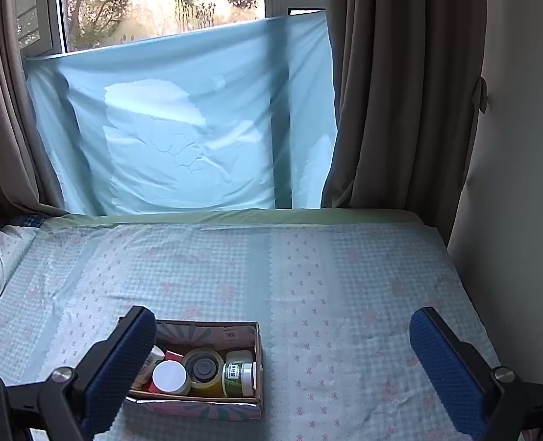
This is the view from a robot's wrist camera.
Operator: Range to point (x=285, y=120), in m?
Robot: 1.079 m
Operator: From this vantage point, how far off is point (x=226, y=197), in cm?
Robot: 131.5 cm
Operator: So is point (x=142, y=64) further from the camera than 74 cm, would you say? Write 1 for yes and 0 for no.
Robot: 1
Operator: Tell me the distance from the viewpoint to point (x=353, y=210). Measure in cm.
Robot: 100.0 cm
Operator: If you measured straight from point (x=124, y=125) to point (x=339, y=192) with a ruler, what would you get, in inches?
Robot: 35.5 in
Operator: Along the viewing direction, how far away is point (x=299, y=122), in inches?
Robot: 42.4 in
